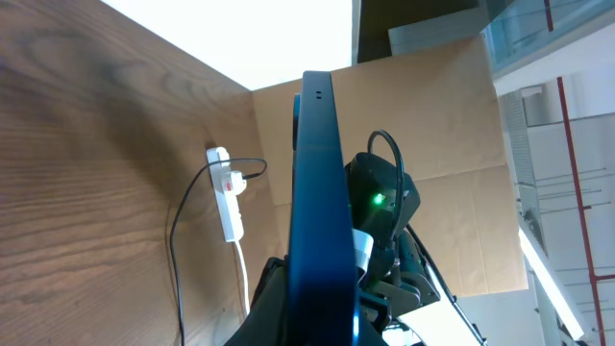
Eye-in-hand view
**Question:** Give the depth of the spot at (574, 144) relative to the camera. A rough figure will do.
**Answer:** 109 inches

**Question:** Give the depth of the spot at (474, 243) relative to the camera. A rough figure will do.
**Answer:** 38 inches

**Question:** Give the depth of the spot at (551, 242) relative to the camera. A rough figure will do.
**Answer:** 113 inches

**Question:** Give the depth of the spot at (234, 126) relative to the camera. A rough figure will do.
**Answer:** 34 inches

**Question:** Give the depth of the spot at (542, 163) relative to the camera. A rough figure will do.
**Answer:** 112 inches

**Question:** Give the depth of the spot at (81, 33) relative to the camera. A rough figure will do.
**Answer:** 15 inches

